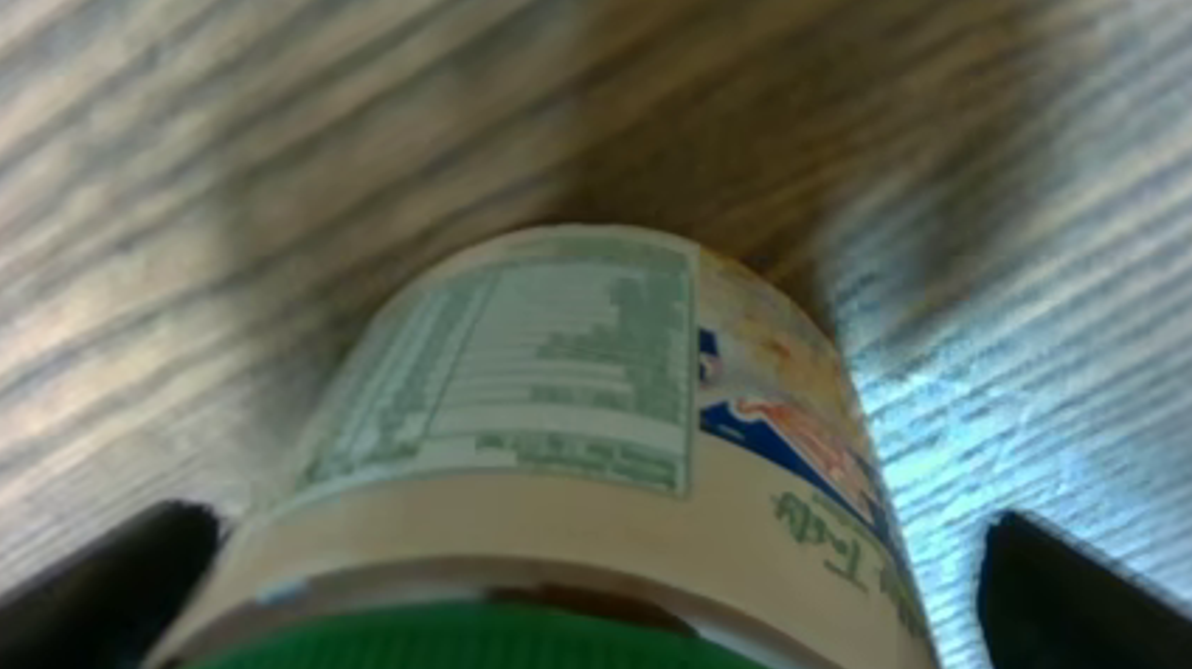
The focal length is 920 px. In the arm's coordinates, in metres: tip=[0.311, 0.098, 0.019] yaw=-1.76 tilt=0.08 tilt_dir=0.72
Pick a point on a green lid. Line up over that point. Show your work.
Green lid: at (462, 661)
Where the gripper would land: (614, 407)
Error right in the picture ≈ -0.006 m
Error up in the picture ≈ 0.023 m (measured parallel to the ground, though from here the point appears below the landing spot)
Picture right, in the arm's axes = (cos(yaw), sin(yaw)) = (cos(-1.76), sin(-1.76)) = (-0.188, -0.982)
Picture up, in the arm's axes = (-sin(yaw), cos(yaw)) = (0.982, -0.188)
Move = error right * picture right + error up * picture up = -0.006 * (-0.188, -0.982) + 0.023 * (0.982, -0.188) = (0.024, 0.002) m
Goal = tip + move = (0.311, 0.098) + (0.024, 0.002) = (0.335, 0.100) m
Length of the move = sqrt(0.024^2 + 0.002^2) = 0.024 m
Lined up already (within 0.02 m)? 0.024 >= 0.02, so no
